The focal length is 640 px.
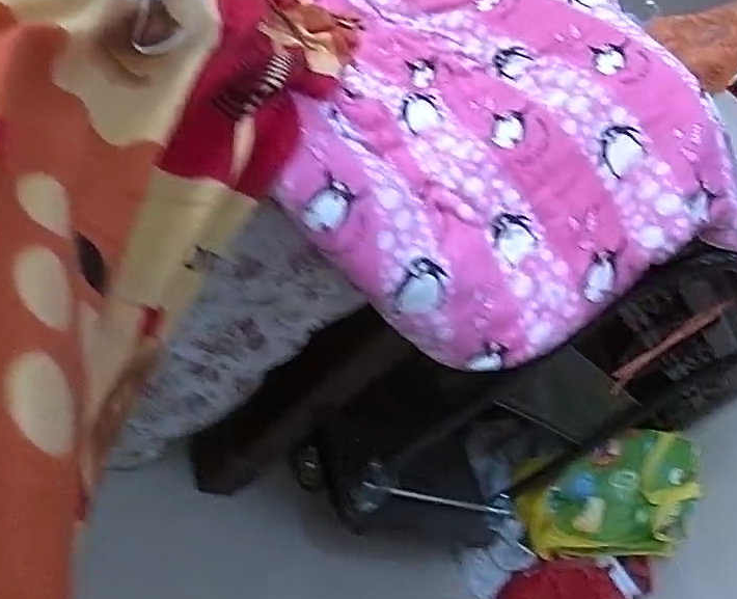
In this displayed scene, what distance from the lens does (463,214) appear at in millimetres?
607

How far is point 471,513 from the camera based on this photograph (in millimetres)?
1120

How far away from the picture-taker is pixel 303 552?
0.949 metres

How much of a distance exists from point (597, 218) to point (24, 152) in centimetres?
48.4

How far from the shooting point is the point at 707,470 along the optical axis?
1.278 metres

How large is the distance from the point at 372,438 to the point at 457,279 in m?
0.449

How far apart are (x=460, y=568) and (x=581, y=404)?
19.99 inches

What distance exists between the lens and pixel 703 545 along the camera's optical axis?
1213 millimetres

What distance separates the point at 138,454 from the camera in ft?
2.555

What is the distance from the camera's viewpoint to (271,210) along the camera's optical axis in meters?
0.511

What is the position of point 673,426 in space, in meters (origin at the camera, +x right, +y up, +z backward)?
(0.693, -0.246, -1.312)

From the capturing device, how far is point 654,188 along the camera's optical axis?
1.735 ft

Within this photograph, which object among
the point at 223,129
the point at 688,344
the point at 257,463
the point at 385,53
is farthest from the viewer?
the point at 688,344

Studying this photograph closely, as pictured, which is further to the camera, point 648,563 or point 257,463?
point 648,563

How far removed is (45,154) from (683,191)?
1.633ft

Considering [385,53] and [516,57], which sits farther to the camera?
[385,53]

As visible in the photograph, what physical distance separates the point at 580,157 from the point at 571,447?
724mm

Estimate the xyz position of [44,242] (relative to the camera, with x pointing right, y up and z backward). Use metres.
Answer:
(-0.120, 0.027, -0.220)

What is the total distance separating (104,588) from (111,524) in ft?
0.291

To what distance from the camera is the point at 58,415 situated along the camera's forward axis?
176 mm

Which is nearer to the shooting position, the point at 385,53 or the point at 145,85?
the point at 145,85

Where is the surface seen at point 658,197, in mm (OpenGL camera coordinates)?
(255, 103, -525)

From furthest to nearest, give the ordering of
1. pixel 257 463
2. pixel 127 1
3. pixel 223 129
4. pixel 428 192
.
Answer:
pixel 257 463 → pixel 428 192 → pixel 223 129 → pixel 127 1
